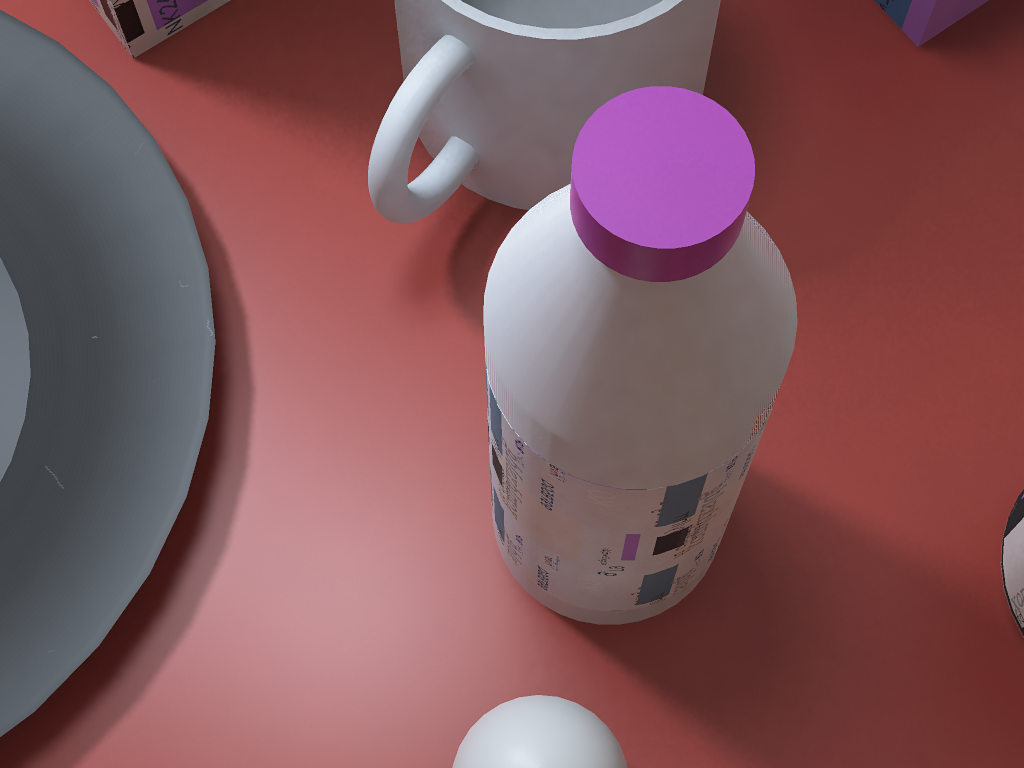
Operator: The bottle at [632, 359]: less than 600 millimetres from camera?
A: Yes B: No
Robot: A
Operator: Say the depth of the mug at [520, 90].
A: 439 millimetres B: 1038 millimetres C: 675 millimetres
Robot: A
Operator: What distance separates the point at [436, 599] from the camera?
A: 459 millimetres B: 216 millimetres
Robot: A
Operator: Which of these two is further from the camera: the point at [73, 552], the point at [548, 347]?
A: the point at [73, 552] B: the point at [548, 347]
Robot: A
Operator: Give me the range from the camera to the point at [45, 417].
A: 1005 millimetres B: 1468 millimetres C: 471 millimetres D: 688 millimetres
Robot: C
Operator: Find the depth of the point at [813, 116].
A: 179 millimetres B: 510 millimetres C: 106 millimetres D: 302 millimetres
Robot: B
